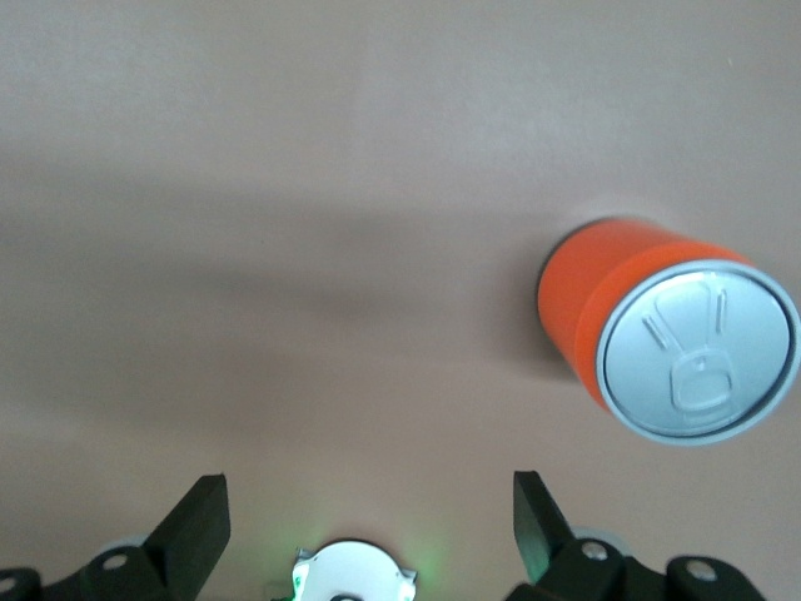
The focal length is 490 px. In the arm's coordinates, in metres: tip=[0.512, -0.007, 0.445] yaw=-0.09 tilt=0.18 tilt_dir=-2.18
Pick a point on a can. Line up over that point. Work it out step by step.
Can: at (677, 334)
Where the gripper would land: (424, 251)
Gap right in the picture ≈ 0.213 m
Gap up in the picture ≈ -0.030 m
Picture right, in the arm's axes = (cos(yaw), sin(yaw)) = (cos(-0.09), sin(-0.09)) = (0.996, -0.090)
Picture up, in the arm's axes = (-sin(yaw), cos(yaw)) = (0.090, 0.996)
Move = gap right × picture right + gap up × picture up = 0.213 × (0.996, -0.090) + (-0.030) × (0.090, 0.996) = (0.209, -0.049) m
Target = tip + move = (0.512, -0.007) + (0.209, -0.049) = (0.721, -0.056) m
Distance to move = √(0.209² + (-0.049)²) = 0.215 m
Lined up to begin with (within 0.02 m)? 0.215 ≥ 0.02, so no
